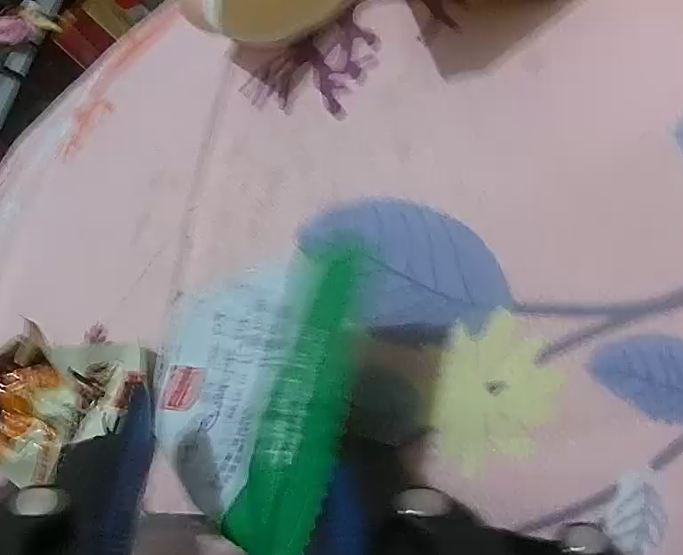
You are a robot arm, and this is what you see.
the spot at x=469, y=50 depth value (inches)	6.3
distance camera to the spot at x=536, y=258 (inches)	4.7
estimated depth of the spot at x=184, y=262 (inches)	8.1
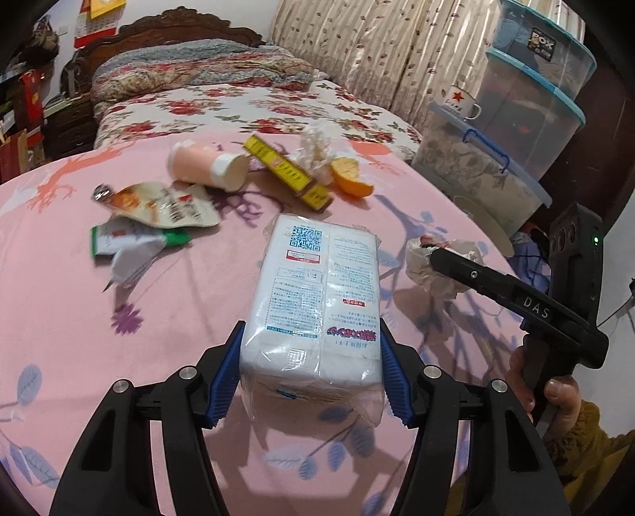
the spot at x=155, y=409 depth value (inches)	2.2
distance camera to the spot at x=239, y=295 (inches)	7.1
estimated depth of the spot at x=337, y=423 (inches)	5.5
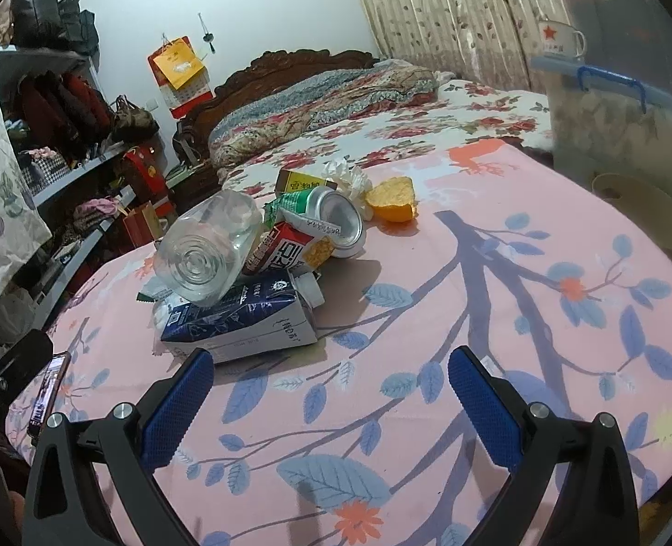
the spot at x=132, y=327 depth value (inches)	12.5
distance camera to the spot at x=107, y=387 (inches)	9.3
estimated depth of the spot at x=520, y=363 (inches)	6.2
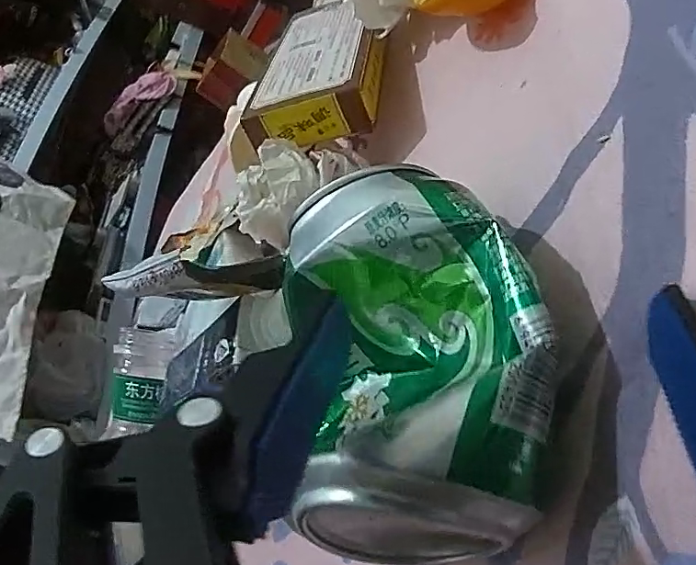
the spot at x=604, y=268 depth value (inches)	5.3
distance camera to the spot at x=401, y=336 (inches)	5.8
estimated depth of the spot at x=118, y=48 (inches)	75.3
